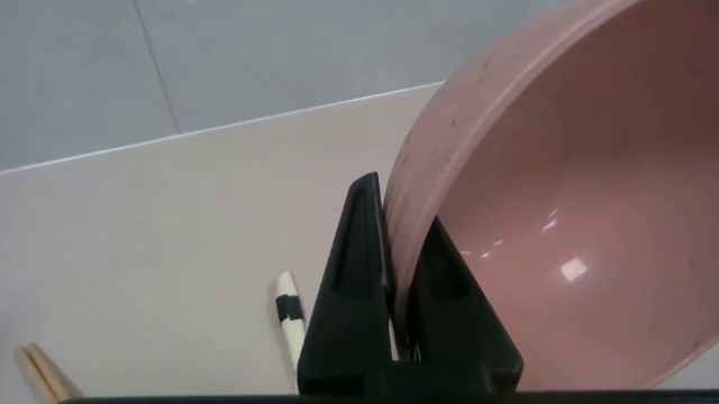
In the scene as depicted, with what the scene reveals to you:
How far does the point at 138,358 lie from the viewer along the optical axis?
1.037 ft

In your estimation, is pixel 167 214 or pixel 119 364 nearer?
pixel 119 364

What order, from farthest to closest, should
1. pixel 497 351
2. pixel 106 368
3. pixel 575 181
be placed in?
pixel 106 368 > pixel 575 181 > pixel 497 351

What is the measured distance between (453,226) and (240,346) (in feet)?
0.882

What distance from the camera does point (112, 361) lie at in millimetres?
312

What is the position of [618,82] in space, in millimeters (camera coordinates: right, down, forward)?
(86, -41, 119)

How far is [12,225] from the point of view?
41.6 cm

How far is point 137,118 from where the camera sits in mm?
534

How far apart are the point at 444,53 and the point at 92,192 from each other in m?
0.660

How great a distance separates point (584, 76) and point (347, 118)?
57.2 centimetres

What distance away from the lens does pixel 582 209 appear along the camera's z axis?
0.151 metres

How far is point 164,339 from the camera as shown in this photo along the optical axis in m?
0.331

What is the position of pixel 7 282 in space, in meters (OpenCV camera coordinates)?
(-0.352, 0.077, 0.360)

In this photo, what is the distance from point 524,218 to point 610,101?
0.172 feet

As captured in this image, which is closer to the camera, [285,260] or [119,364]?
[119,364]

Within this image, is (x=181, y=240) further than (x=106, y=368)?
Yes

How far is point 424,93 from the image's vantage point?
75.4cm

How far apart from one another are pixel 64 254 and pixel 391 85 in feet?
1.945

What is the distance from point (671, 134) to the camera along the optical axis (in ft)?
0.422

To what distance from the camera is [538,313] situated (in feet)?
0.491

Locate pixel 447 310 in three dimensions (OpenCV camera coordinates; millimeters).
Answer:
(18, 21, 73)

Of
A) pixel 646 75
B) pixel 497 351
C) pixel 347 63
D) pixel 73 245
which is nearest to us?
pixel 497 351

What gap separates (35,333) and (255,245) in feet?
0.691
